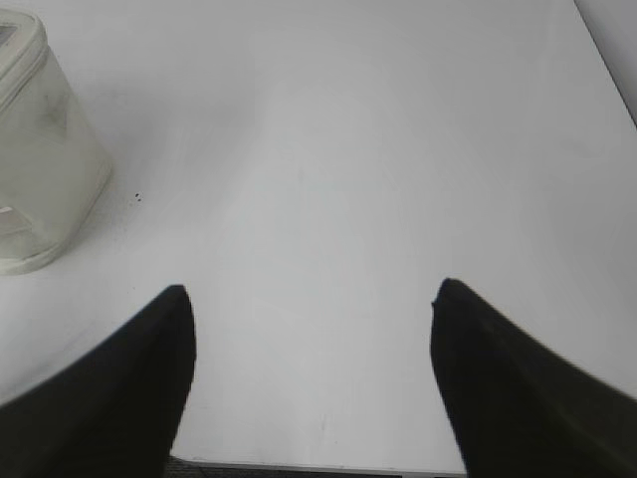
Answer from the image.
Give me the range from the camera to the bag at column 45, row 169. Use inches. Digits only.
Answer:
13.8
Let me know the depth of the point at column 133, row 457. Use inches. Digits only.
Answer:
3.3
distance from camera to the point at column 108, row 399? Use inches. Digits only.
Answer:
2.9
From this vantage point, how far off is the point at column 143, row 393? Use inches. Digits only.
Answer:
3.5
